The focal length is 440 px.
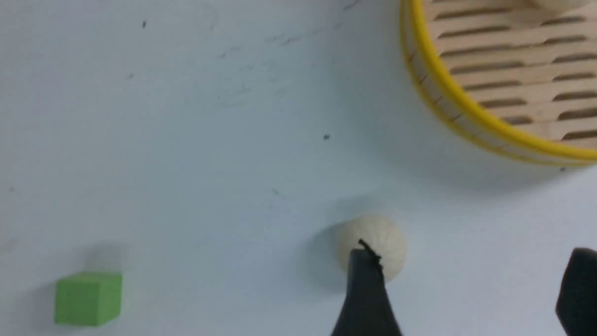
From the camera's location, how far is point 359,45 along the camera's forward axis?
356 millimetres

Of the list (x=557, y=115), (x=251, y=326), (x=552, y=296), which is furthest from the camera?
(x=251, y=326)

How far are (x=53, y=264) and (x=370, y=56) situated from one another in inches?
12.11

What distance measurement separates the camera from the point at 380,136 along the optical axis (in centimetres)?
34.8

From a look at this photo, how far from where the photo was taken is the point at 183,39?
1.216ft

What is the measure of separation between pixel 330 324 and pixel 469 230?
0.418ft

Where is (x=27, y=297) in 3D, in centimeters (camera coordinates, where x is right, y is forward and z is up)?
(-22.2, 36.5, -10.7)

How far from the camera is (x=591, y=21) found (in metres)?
0.306

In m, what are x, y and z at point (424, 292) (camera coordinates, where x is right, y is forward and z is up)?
(0.095, 0.335, -0.094)

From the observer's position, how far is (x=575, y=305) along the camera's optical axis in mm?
102

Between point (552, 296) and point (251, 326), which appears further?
point (251, 326)

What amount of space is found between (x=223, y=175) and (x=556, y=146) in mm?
235

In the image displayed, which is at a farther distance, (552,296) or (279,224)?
(279,224)

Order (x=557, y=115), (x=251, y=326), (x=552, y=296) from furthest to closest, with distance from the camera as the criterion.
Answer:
(x=251, y=326) → (x=557, y=115) → (x=552, y=296)

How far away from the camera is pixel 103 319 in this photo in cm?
33.1

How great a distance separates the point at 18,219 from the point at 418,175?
329mm

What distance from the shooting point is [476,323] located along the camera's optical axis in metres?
0.330

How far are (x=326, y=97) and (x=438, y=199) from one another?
11.8 cm

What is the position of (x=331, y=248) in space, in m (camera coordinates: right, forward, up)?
(0.026, 0.344, -0.062)

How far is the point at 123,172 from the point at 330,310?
0.200 metres

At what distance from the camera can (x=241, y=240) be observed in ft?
1.152

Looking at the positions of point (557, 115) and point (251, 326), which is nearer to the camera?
point (557, 115)

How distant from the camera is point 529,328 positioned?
0.325 m
